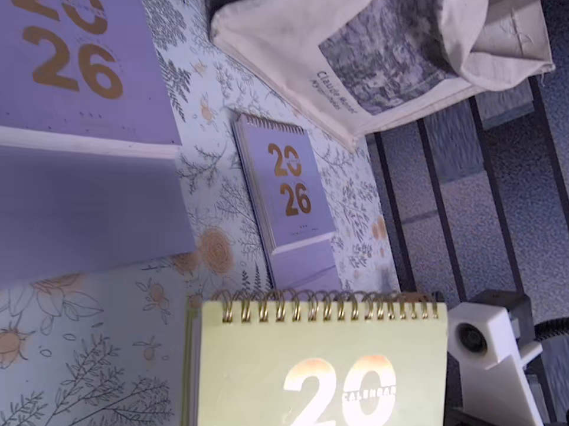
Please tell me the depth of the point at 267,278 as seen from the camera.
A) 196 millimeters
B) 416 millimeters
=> B)
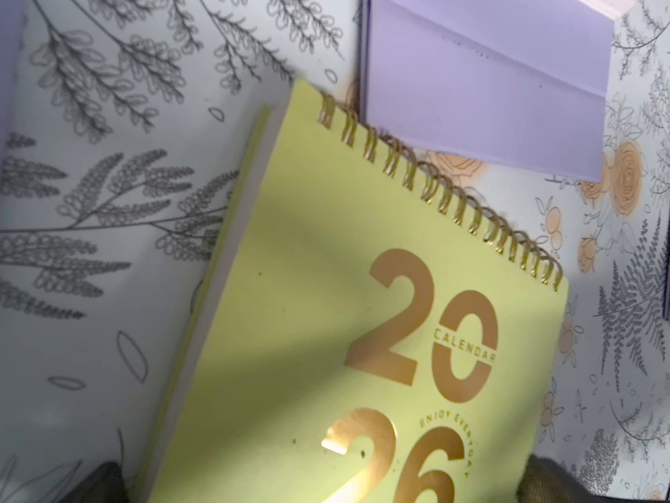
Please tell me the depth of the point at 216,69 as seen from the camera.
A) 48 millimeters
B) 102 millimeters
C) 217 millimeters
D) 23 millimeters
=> B)
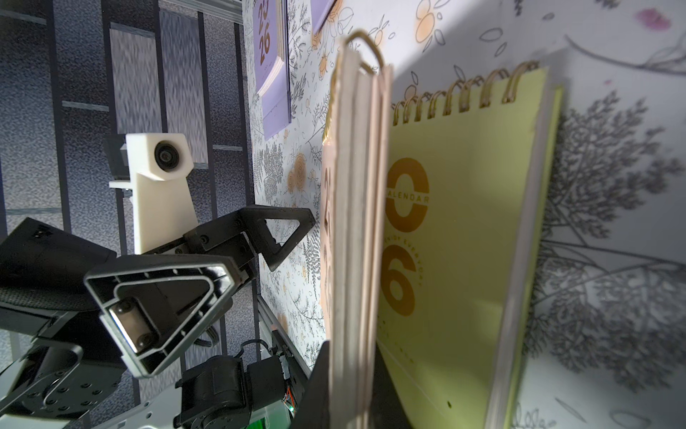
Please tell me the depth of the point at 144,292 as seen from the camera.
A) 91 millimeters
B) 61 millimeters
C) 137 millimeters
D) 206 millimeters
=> C)
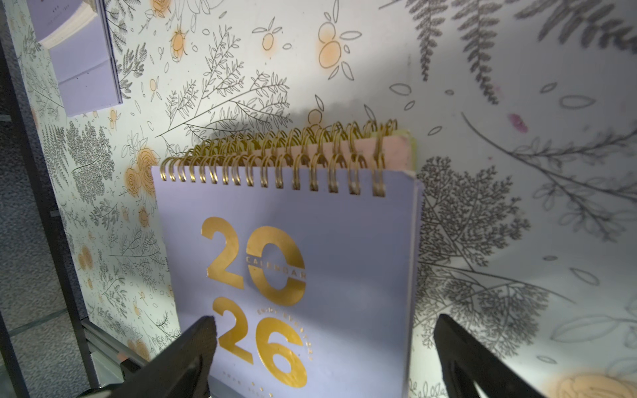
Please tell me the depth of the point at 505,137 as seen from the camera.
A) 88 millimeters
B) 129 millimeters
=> A)
